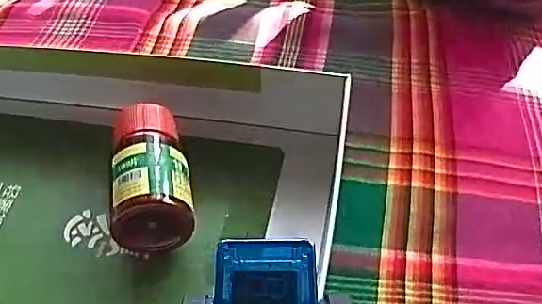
Query: With the gripper fingers opening to 1 cm, is the bottle near [150, 168] narrow enough to fit between them?
Result: Nope
Query: camera fixed. does the bottle near [150, 168] move left or right to get centred horizontally?
Result: Right
